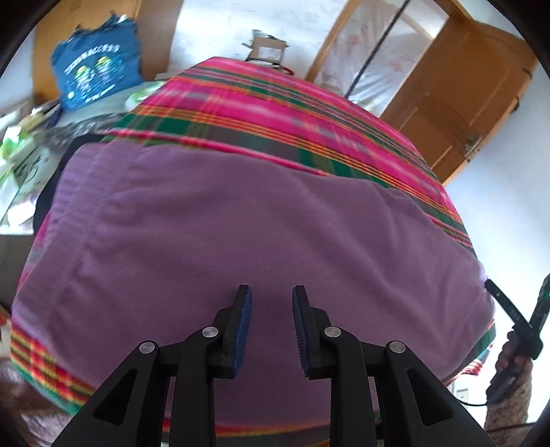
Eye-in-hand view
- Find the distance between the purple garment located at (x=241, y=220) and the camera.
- I'd say 155 mm.
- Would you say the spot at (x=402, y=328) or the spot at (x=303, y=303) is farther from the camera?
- That's the spot at (x=402, y=328).
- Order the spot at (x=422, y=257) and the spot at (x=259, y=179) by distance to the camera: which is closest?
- The spot at (x=259, y=179) is nearer the lens.
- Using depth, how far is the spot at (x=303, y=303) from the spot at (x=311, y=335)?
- They're about 25 mm apart.
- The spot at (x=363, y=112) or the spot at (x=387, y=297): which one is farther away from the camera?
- The spot at (x=363, y=112), I'd say.
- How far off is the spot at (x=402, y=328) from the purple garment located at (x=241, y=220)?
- I'd say 170 mm.
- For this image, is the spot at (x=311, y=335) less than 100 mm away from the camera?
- Yes
